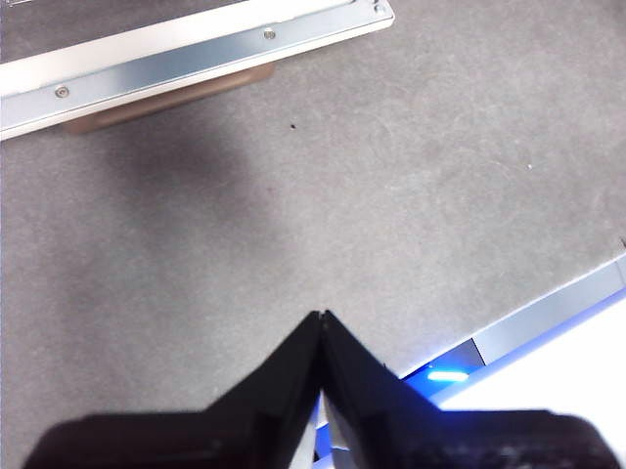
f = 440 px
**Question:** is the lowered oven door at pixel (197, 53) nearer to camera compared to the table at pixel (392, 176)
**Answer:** Yes

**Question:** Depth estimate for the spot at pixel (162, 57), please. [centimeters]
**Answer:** The z-distance from the camera to the spot at pixel (162, 57) is 25.7 cm.

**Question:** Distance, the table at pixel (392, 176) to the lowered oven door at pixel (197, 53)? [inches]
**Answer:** The distance separating the table at pixel (392, 176) and the lowered oven door at pixel (197, 53) is roughly 6.0 in.

